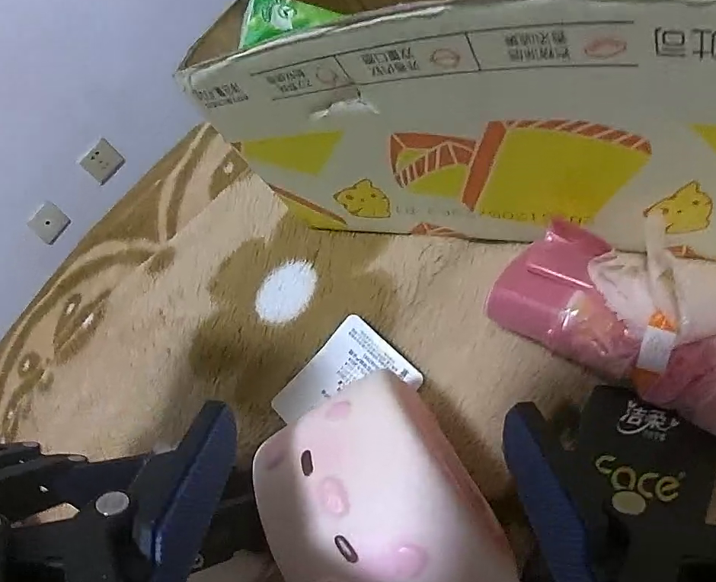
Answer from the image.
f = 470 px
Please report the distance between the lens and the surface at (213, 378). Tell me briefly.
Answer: The surface at (213, 378) lies at roughly 8.4 inches from the camera.
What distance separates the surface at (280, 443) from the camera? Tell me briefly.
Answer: Relative to the camera, the surface at (280, 443) sits at a depth of 5.0 inches.
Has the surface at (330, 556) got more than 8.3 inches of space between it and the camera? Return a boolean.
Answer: False
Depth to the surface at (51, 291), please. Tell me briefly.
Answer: The surface at (51, 291) lies at roughly 15.4 inches from the camera.
